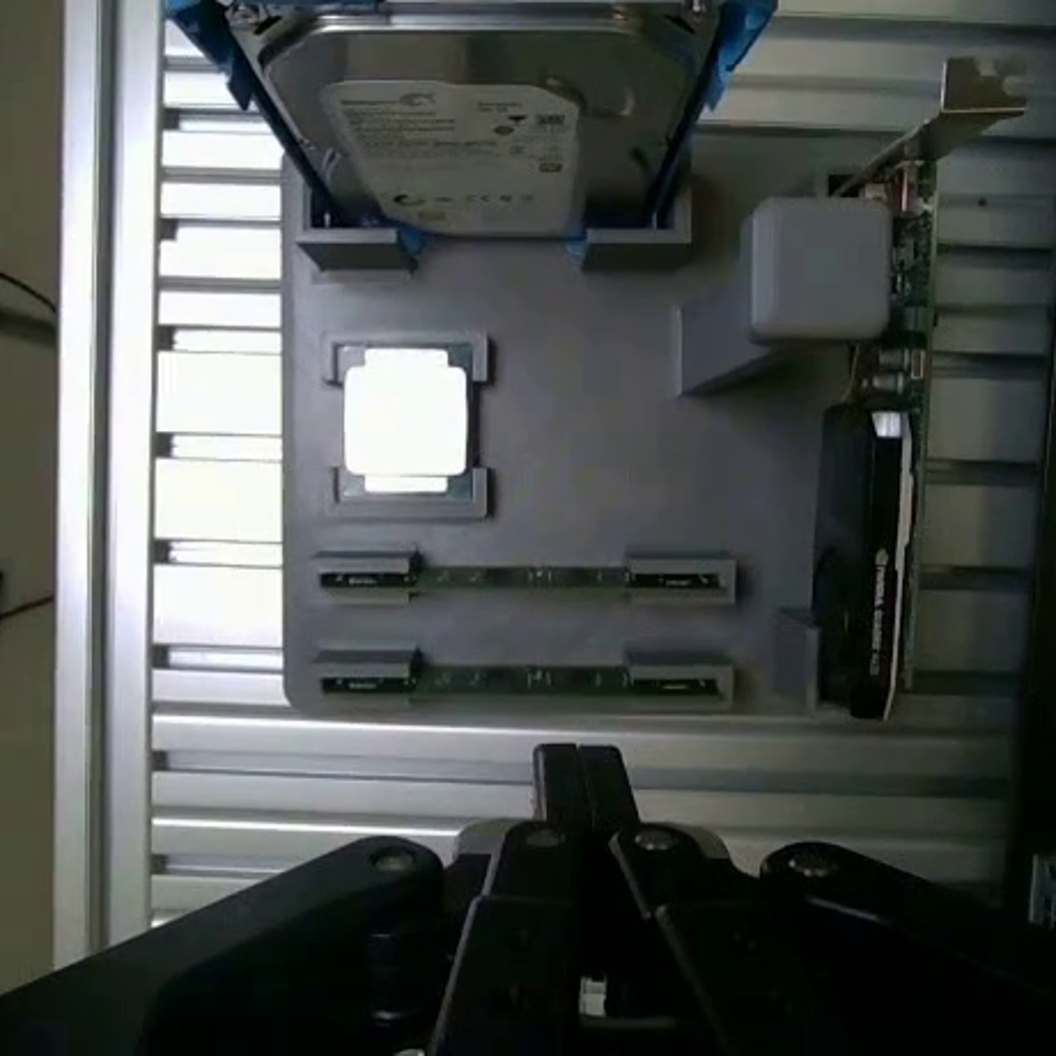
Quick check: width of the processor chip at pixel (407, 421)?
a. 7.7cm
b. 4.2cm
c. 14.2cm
b.
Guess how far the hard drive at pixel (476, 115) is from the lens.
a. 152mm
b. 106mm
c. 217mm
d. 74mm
c.
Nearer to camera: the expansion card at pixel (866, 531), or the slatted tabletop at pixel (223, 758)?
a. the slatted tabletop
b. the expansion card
b.
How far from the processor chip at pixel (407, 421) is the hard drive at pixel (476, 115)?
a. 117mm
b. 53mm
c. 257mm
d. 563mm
a.
